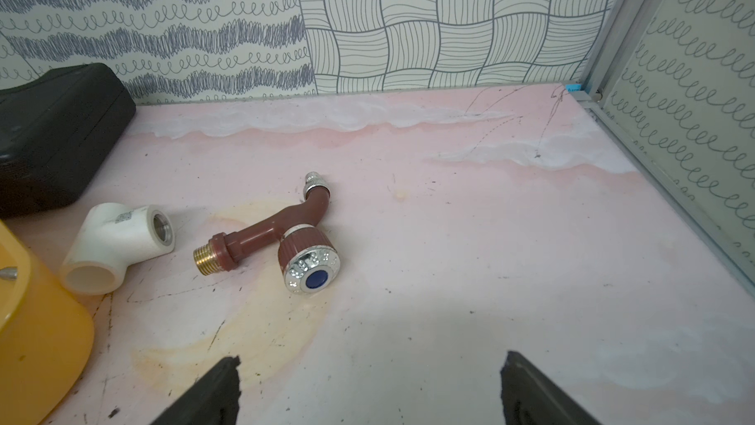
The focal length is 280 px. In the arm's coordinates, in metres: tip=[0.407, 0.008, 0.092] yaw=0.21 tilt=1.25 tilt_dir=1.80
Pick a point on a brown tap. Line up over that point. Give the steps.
Brown tap: at (282, 228)
Spot straight below the gripper: (376, 418)
Gap right in the picture: about -0.068 m
Gap up in the picture: about 0.105 m
Picture right, in the arm's axes = (cos(yaw), sin(yaw)) = (cos(0.21), sin(0.21)) = (0.978, 0.208)
Picture up, in the arm's axes = (-sin(yaw), cos(yaw)) = (-0.208, 0.978)
Move = gap right * picture right + gap up * picture up = -0.068 * (0.978, 0.208) + 0.105 * (-0.208, 0.978) = (-0.088, 0.089) m
New position = tip + move = (0.407, 0.008) + (-0.088, 0.089) = (0.319, 0.097) m
Length of the move = sqrt((-0.088)^2 + 0.089^2) = 0.125 m
Lined up before the move (within 0.02 m)? 0.125 >= 0.02, so no
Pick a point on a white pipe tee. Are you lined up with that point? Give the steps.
White pipe tee: at (111, 243)
Spot straight below the gripper: (376, 418)
Gap right in the picture: about -0.186 m
Gap up in the picture: about 0.090 m
Picture right, in the arm's axes = (cos(yaw), sin(yaw)) = (cos(0.21), sin(0.21)) = (0.978, 0.208)
Picture up, in the arm's axes = (-sin(yaw), cos(yaw)) = (-0.208, 0.978)
Move = gap right * picture right + gap up * picture up = -0.186 * (0.978, 0.208) + 0.090 * (-0.208, 0.978) = (-0.201, 0.049) m
New position = tip + move = (0.407, 0.008) + (-0.201, 0.049) = (0.206, 0.057) m
Length of the move = sqrt((-0.201)^2 + 0.049^2) = 0.207 m
Lined up (within 0.02 m)? 0.207 >= 0.02, so no
